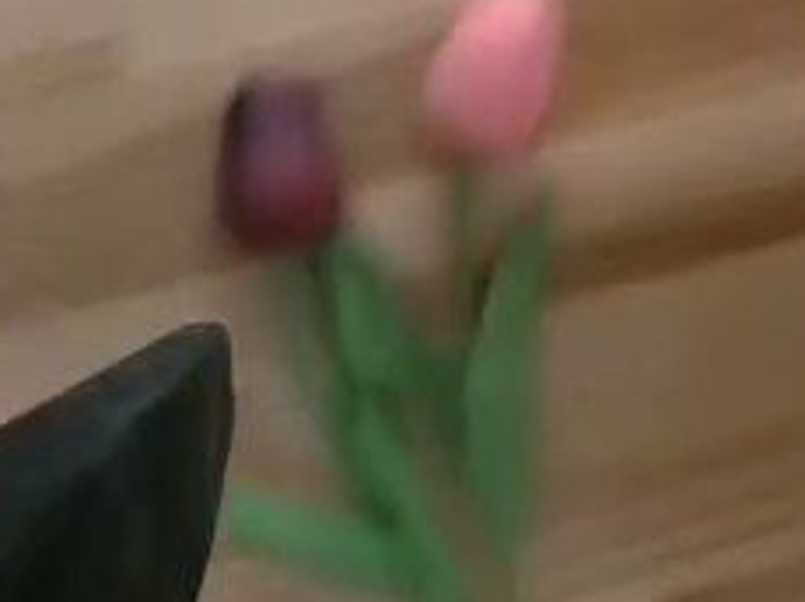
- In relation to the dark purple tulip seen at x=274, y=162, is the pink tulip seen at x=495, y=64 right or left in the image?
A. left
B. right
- B
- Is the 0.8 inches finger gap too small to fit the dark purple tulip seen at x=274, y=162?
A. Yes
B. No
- A
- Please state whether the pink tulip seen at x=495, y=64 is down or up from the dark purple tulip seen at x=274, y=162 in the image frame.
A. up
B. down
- A
